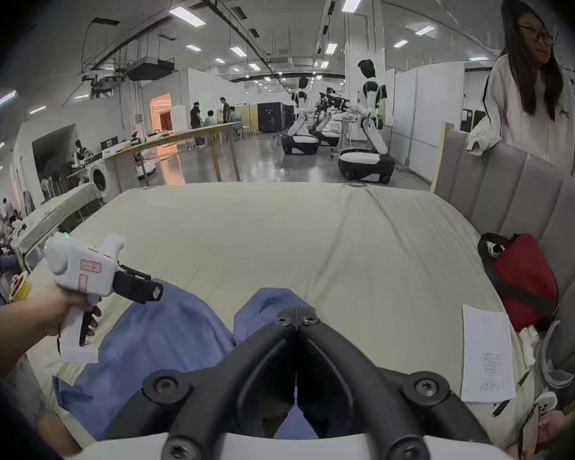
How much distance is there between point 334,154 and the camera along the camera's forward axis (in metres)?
3.279

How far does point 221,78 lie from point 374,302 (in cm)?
877.1

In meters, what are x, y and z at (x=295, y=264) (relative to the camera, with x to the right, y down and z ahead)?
(0.018, 0.078, 0.427)

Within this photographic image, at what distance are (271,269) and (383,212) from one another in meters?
0.445

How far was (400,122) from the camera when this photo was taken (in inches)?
103.84

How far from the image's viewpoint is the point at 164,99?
196.86 inches

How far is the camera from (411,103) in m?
2.143

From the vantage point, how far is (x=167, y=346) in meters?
0.242

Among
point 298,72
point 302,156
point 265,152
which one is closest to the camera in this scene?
point 302,156

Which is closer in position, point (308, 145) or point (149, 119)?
point (308, 145)

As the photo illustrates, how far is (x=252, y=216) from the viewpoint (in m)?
0.626

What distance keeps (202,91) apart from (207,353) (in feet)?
27.210

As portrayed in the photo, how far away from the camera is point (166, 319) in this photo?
0.281 m

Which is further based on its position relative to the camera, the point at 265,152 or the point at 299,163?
the point at 265,152

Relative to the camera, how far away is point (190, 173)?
10.213 feet

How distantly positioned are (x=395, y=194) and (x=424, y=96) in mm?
2524

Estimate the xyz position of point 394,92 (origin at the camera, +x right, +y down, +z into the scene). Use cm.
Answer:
(200.7, -265.2, 261.0)
